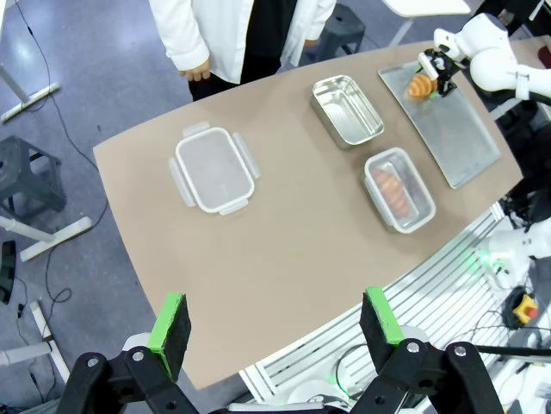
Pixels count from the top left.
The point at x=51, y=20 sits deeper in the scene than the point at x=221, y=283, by 107.5 centimeters.
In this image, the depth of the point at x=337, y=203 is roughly 71.0 centimeters.
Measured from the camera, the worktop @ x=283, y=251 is 66.2 centimeters away.
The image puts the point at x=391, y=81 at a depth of 83.8 centimeters.
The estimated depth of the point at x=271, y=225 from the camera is 67.2 centimeters.
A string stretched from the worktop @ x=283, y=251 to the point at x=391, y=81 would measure 60.4 centimeters.
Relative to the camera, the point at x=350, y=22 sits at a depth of 150.9 centimeters.
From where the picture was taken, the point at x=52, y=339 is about 124.7 centimeters away.
